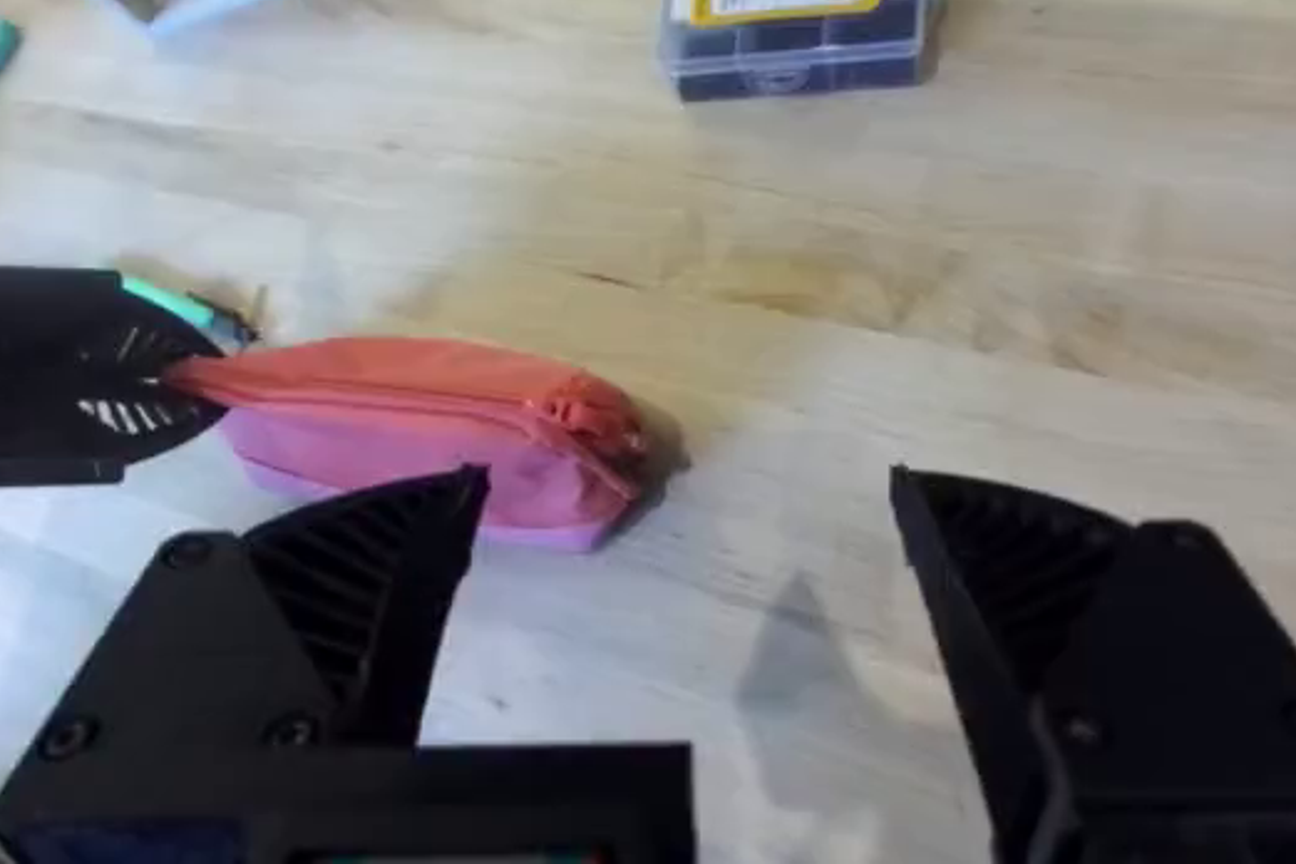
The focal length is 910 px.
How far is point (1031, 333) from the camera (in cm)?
39.5
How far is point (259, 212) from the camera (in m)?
0.555
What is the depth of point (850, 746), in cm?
36.8
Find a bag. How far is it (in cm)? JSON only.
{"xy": [363, 413], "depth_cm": 37.9}
